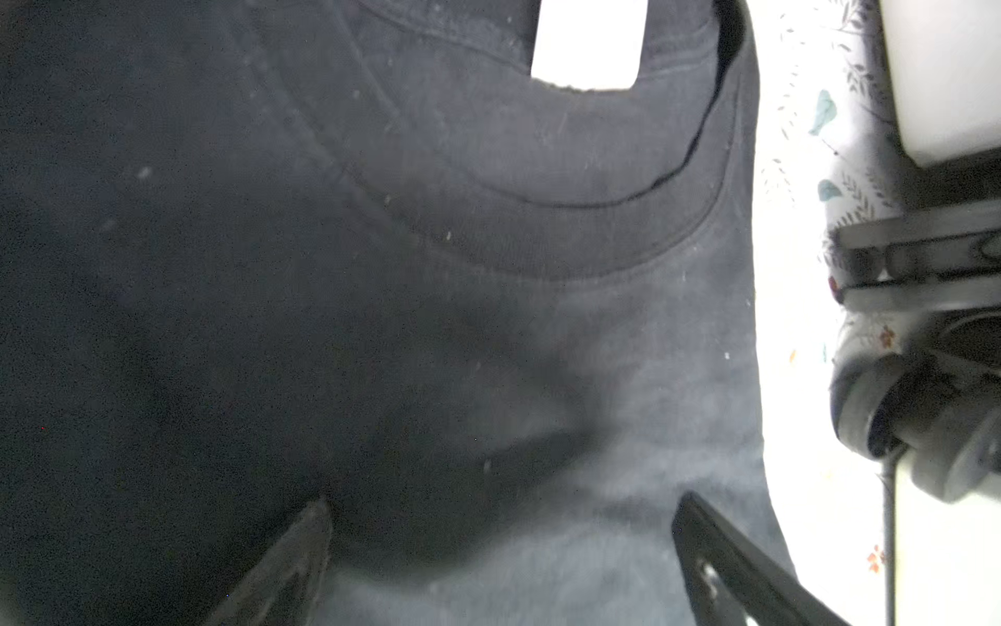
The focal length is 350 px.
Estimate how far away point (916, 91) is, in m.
0.184
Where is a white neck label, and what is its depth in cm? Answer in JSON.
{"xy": [587, 43], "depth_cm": 9.8}
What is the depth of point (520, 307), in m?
0.103
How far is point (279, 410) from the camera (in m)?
0.081
